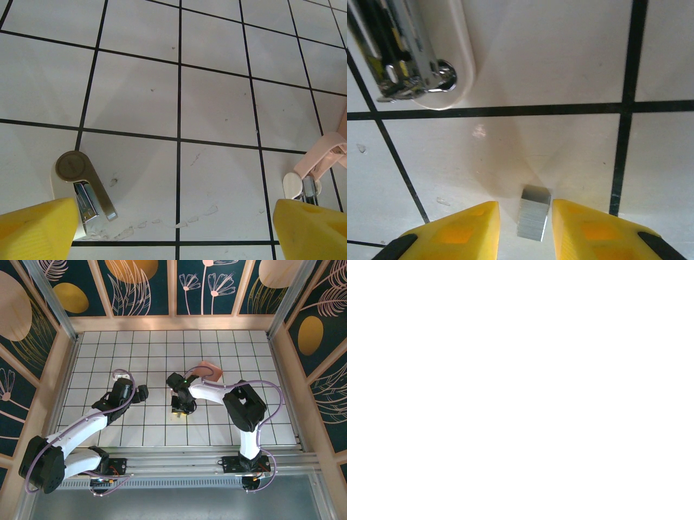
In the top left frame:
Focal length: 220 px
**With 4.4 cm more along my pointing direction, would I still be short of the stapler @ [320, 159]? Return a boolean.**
True

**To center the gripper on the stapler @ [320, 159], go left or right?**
Right!

